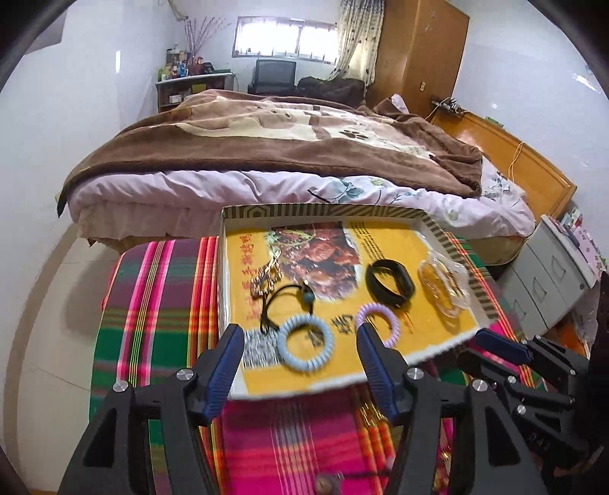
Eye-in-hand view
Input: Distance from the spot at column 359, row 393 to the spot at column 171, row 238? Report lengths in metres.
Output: I get 0.556 m.
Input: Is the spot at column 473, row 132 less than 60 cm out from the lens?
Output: Nope
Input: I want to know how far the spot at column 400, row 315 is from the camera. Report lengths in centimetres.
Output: It's about 24.6 cm away.
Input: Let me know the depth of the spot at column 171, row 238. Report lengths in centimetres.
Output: Approximately 53.5 cm.
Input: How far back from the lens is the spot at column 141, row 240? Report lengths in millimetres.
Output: I'd say 505 mm.
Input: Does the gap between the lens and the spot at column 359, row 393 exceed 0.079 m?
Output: Yep
